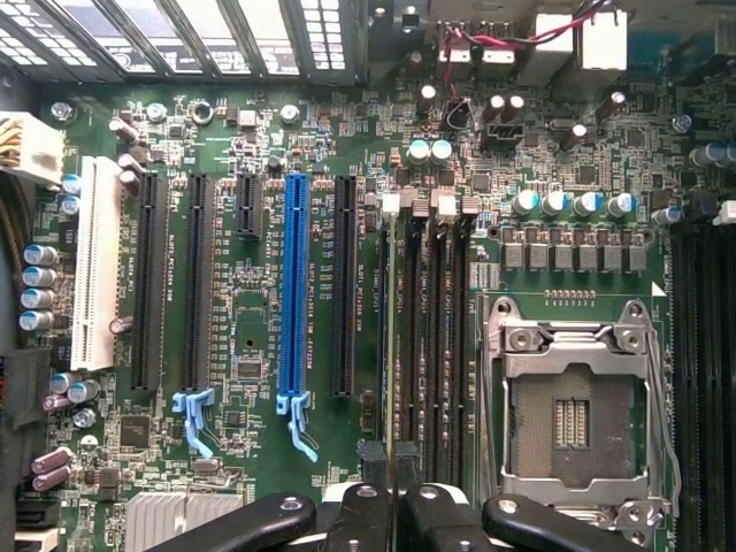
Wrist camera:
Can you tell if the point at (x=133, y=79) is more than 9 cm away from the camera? Yes.
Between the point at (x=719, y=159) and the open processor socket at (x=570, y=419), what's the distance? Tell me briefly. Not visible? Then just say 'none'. approx 12.7 cm
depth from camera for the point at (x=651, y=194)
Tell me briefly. 19.5 cm, roughly.
